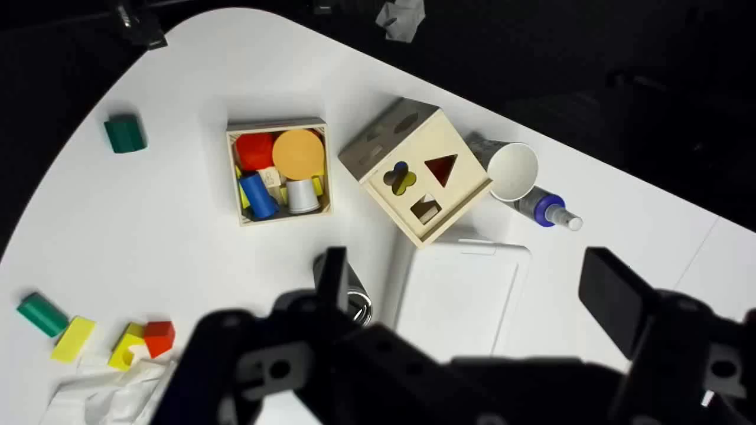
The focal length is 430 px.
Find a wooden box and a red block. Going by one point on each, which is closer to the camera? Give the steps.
Wooden box: at (410, 143), depth ≈ 56.3 cm
Red block: at (158, 329), depth ≈ 65.3 cm
Compare the depths: 56.3 < 65.3
Answer: wooden box
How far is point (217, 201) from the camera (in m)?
0.63
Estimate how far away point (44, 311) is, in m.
0.60
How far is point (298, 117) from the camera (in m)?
0.62
